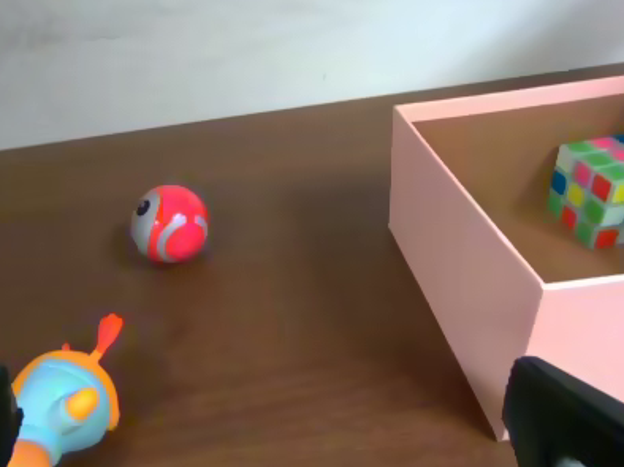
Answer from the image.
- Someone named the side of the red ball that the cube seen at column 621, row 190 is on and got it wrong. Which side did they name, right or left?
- Left
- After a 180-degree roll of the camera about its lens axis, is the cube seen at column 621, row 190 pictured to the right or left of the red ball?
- Left
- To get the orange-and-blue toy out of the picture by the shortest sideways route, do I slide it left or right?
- Left
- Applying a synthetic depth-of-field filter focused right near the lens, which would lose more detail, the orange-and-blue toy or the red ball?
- The red ball
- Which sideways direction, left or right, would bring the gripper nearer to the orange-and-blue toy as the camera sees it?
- Left
